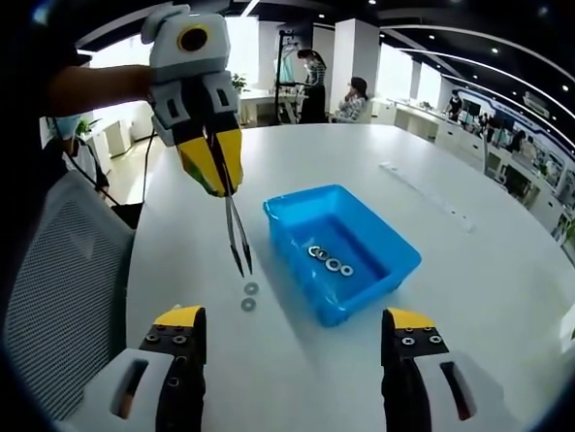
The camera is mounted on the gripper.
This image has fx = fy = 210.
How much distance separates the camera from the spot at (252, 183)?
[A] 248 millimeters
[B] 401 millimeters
B

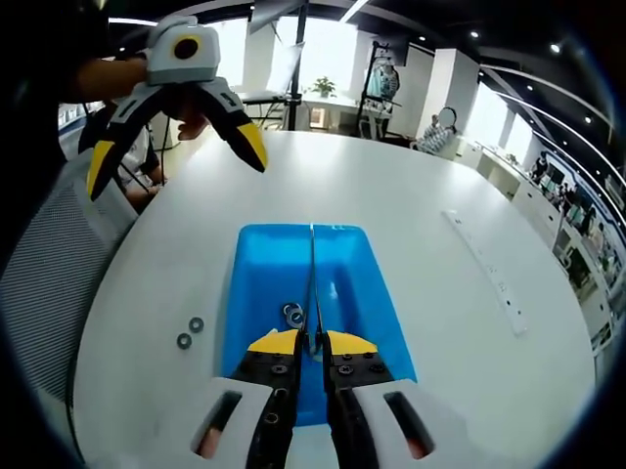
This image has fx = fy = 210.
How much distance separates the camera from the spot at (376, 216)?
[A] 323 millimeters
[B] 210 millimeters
A

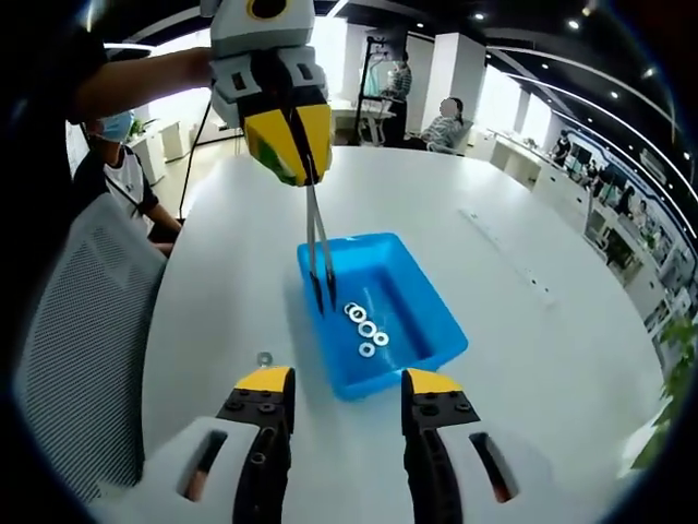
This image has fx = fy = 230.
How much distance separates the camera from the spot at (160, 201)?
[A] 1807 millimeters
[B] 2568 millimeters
A

